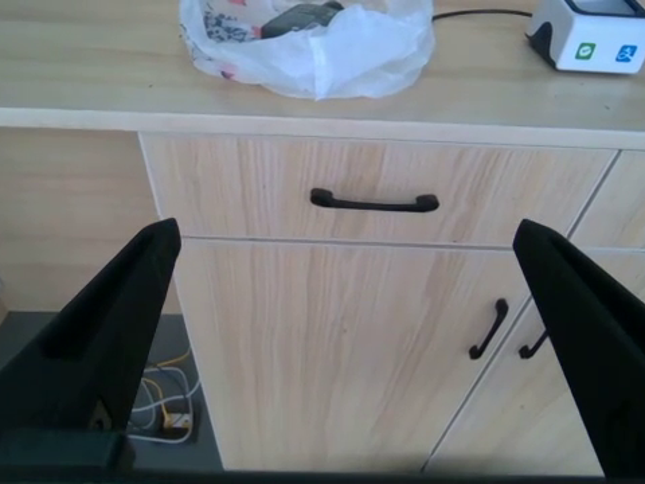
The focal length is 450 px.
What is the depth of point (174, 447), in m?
1.114
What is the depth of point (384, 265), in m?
0.531
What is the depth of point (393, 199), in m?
0.462
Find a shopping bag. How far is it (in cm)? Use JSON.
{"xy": [332, 54], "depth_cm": 35.5}
